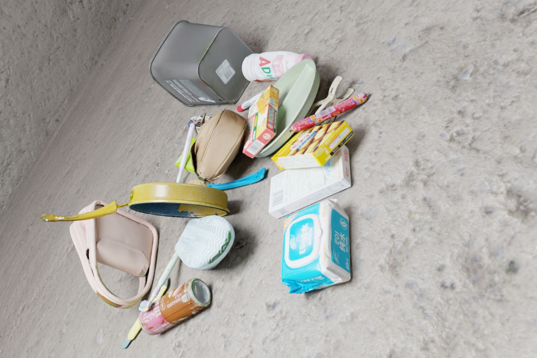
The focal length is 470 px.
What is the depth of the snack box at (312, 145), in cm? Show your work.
Opposite edges: (288, 169), (342, 120)
Real span ≈ 12.7 cm
Span in pixels = √((342 − 288)² + (169 − 120)²) = 73 px
Depth = focal length × real span / span in pixels = 470 × 12.7 / 73 = 81.8 cm
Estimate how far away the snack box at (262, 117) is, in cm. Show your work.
Opposite edges: (268, 87), (256, 155)
Real span ≈ 13.8 cm
Span in pixels = √((268 − 256)² + (155 − 87)²) = 69 px
Depth = focal length × real span / span in pixels = 470 × 13.8 / 69 = 94.0 cm
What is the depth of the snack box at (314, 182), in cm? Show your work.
Opposite edges: (268, 201), (350, 165)
Real span ≈ 15.4 cm
Span in pixels = √((350 − 268)² + (201 − 165)²) = 90 px
Depth = focal length × real span / span in pixels = 470 × 15.4 / 90 = 80.4 cm
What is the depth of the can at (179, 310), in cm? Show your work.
Opposite edges: (141, 327), (208, 287)
Real span ≈ 14.7 cm
Span in pixels = √((208 − 141)² + (327 − 287)²) = 78 px
Depth = focal length × real span / span in pixels = 470 × 14.7 / 78 = 88.6 cm
